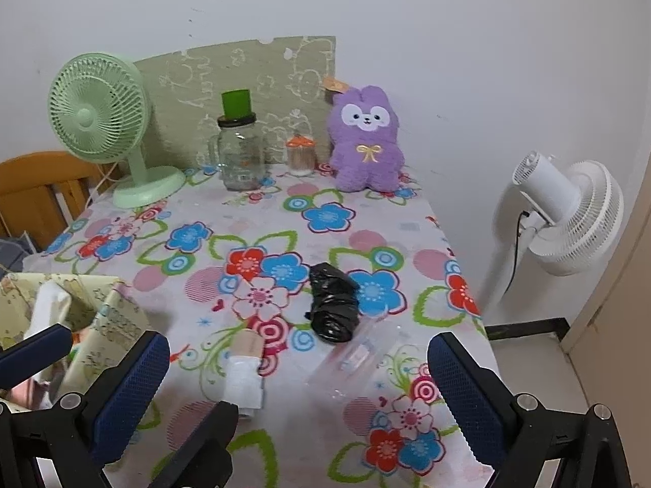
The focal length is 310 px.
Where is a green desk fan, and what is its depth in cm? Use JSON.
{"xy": [102, 121], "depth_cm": 42.5}
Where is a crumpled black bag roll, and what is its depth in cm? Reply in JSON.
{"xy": [333, 304], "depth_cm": 30.5}
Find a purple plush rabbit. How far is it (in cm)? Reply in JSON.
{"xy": [366, 141], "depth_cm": 52.9}
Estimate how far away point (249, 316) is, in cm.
33.7
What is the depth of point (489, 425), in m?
0.062
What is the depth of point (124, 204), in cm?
57.7
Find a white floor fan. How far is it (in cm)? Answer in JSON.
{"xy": [564, 212], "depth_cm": 48.6}
